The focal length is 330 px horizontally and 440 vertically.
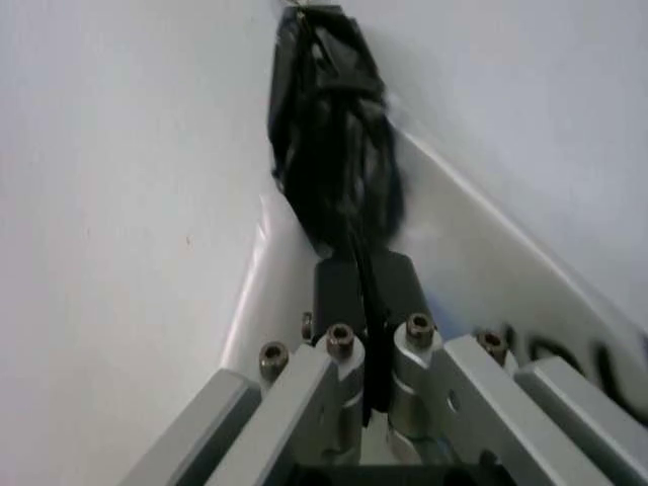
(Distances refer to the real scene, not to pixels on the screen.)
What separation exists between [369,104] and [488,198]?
88mm

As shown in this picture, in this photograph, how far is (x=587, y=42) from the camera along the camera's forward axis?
0.554 feet

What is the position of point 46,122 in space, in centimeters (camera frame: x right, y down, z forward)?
(-21.1, -7.1, 24.8)

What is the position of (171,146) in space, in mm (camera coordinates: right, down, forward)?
(-106, -52, 231)

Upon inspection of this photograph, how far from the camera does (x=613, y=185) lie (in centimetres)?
17.9

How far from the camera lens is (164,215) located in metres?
0.243

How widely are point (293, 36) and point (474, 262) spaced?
0.436 ft

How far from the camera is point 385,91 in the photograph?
19.2cm

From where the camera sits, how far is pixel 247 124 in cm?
21.6

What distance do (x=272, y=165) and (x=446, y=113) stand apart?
4.30 inches

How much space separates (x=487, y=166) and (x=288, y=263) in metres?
0.131

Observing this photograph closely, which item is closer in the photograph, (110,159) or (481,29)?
(481,29)

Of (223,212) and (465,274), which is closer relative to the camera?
(465,274)

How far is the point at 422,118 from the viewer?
193 millimetres

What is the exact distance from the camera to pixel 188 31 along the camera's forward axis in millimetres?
211

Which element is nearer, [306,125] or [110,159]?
[306,125]

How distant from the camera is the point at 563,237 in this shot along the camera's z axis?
0.623 feet

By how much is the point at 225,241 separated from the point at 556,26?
22.0 cm

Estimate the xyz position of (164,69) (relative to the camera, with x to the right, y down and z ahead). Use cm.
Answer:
(-10.6, -8.9, 22.0)

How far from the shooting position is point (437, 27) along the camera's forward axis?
0.182m

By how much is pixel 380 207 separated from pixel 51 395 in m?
0.346
